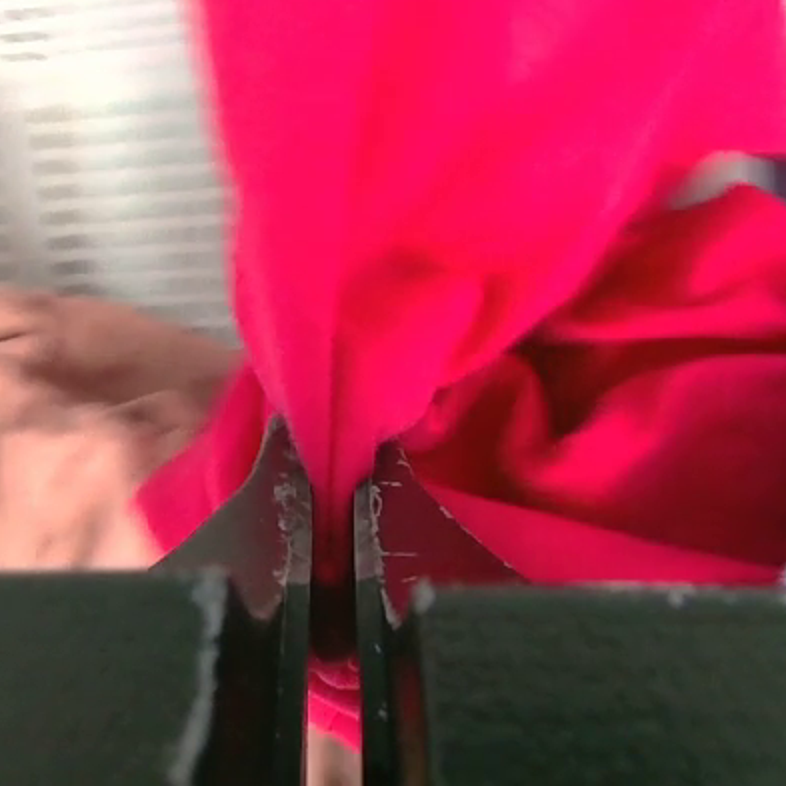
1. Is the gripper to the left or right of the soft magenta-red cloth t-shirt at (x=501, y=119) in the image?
left
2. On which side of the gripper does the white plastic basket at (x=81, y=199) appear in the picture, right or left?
left
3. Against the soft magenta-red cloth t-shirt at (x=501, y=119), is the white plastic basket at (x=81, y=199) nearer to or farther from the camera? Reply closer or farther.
farther
